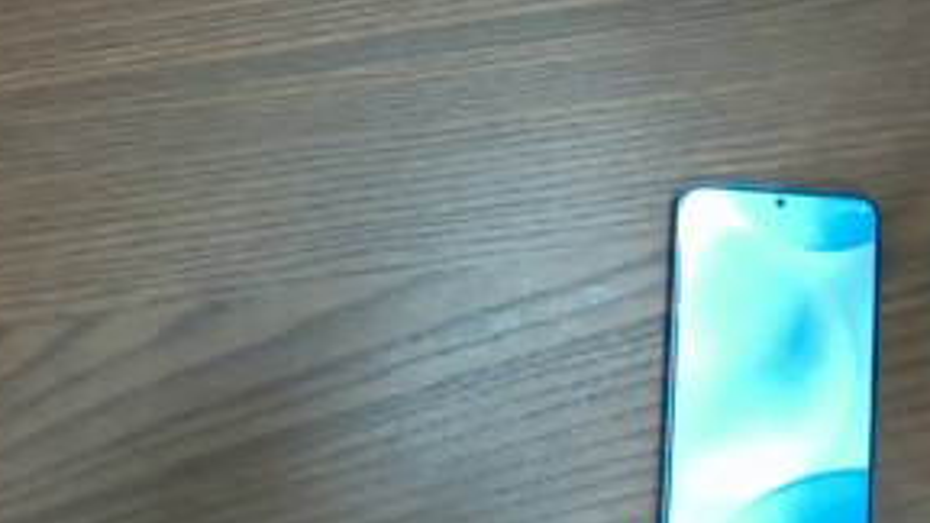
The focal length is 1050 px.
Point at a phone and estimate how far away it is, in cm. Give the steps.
Location: (776, 246)
Opposite edges: (668, 400), (871, 409)
Size in pixels = √((871 - 668)² + (409 - 400)²) = 203 px
Real size ≈ 7.5 cm
Distance from the camera = focal length × real size / size in pixels = 1050 × 7.5 / 203 = 38.8 cm
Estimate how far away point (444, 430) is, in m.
0.390
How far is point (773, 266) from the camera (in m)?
0.387
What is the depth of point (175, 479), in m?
0.388
